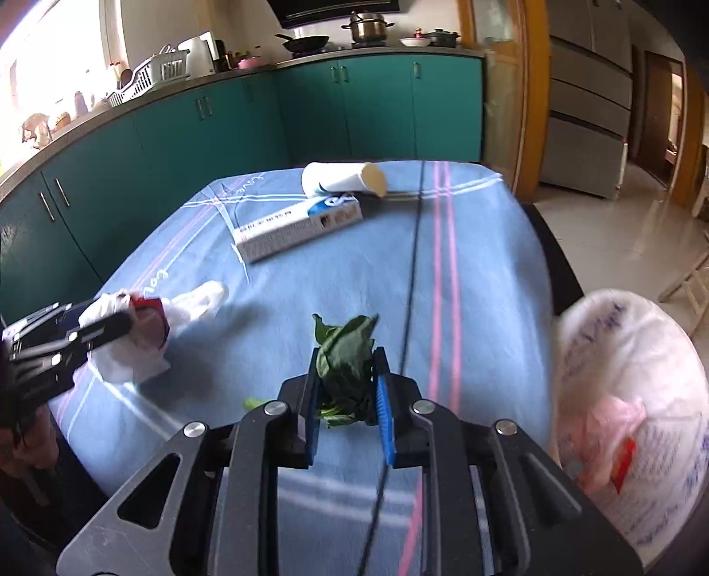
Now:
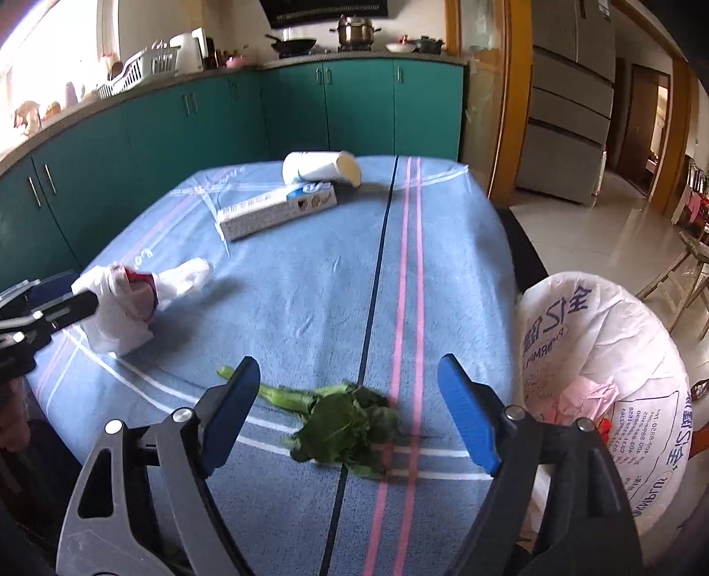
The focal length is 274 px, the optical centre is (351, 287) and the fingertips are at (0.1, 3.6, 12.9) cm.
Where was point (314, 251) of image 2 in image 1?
[341, 276]
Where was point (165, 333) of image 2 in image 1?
[183, 363]
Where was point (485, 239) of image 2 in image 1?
[524, 262]
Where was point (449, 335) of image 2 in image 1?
[487, 377]
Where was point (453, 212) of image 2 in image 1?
[488, 228]
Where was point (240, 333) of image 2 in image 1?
[265, 369]
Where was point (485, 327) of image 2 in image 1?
[525, 369]
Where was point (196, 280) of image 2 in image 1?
[210, 304]
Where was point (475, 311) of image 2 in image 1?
[515, 350]
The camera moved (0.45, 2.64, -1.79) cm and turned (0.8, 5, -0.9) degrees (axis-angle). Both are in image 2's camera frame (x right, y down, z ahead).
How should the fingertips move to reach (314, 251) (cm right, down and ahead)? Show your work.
In image 1: (341, 276)
Lens distortion: small
Corrected for the turn = (341, 276) rotated by (-0.8, -5, 0.9) degrees = (317, 279)
Parallax in y = 279 - 251 = 28 px
Pixels from centre = 279 - 287 = -8 px
Depth = (focal length × move down - pixels from centre × move ahead) / parallax = (274 × 2.64 - (-8) × (-1.79)) / 28 = (723.36 - 14.32) / 28 = 709.04 / 28 = 25.3 cm
Right of the camera = (x - centre x) × depth / focal length = (314 - 351) × 25.3 / 274 = -3.4 cm
Down from the camera = (y - centre y) × depth / focal length = (251 - 287) × 25.3 / 274 = -3.3 cm
Offset = (right, down, depth) - fingertips = (-3.4, -3.3, 25.3) - (0.1, 3.6, 12.9) = (-3.5, -6.9, 12.4) cm
Would closing now pinch that exact spot? no
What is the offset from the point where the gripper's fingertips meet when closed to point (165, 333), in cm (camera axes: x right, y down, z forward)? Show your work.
In image 1: (183, 363)
Lens distortion: too large to triangulate
Estimated depth ≈ 18.1 cm
Right of the camera ≈ -14.9 cm
Down from the camera ≈ 3.7 cm
Offset = (right, down, depth) - fingertips = (-14.9, 3.7, 18.1) - (0.1, 3.6, 12.9) = (-15.0, 0.1, 5.2) cm
Would closing now pinch that exact spot? no
